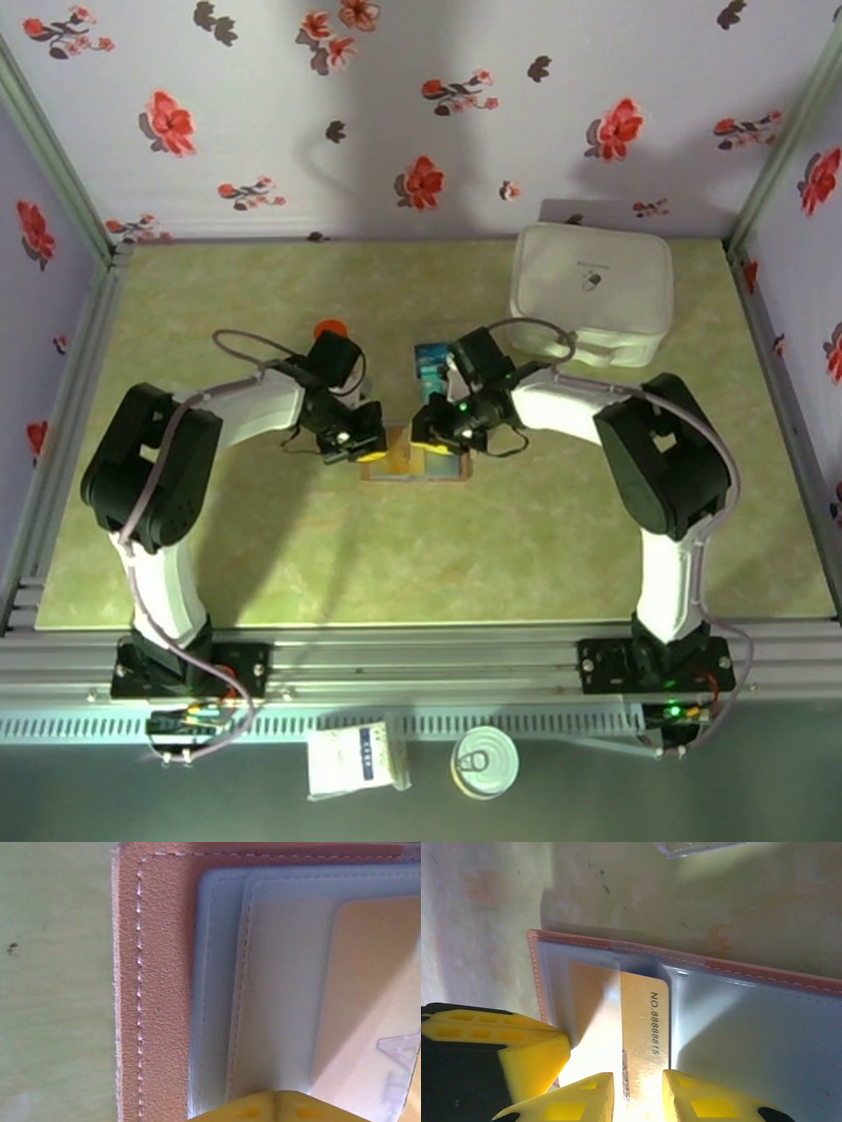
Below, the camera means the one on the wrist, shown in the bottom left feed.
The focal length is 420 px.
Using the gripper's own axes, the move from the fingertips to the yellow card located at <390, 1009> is 2.7 centimeters right, 1.2 centimeters up and 1.4 centimeters forward.
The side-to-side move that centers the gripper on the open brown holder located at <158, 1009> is 2.2 centimeters left.
